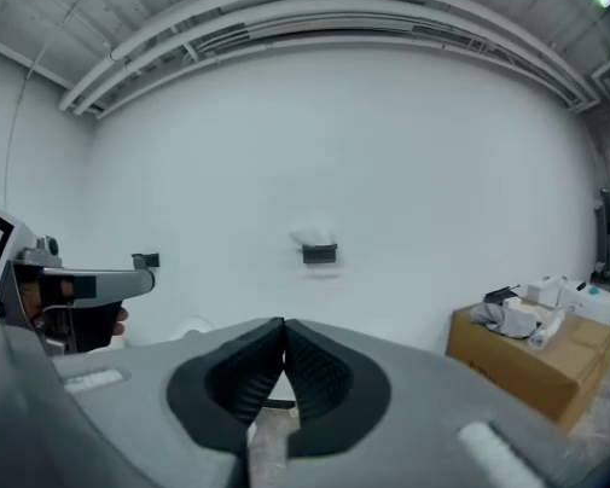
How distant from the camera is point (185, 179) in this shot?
3.299 ft

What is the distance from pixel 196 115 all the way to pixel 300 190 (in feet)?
3.227

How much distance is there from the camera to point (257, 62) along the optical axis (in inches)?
38.13

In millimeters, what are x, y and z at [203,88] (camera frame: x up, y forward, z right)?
(1202, 986, -748)

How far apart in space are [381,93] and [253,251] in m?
1.302

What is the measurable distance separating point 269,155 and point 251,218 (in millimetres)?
390

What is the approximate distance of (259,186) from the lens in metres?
0.989

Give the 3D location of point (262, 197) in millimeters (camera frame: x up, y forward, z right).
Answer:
(265, 990, -237)

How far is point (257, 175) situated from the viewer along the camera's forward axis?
0.988 metres

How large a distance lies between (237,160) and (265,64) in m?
0.824

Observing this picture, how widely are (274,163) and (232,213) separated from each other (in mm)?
383

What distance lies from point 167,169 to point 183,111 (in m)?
0.493

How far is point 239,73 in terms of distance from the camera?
975mm

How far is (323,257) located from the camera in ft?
3.122

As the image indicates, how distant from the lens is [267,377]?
9.5 centimetres

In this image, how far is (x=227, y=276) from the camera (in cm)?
100.9

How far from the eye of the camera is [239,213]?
997mm

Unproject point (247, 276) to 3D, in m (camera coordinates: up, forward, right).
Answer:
(-0.187, 1.004, -0.329)
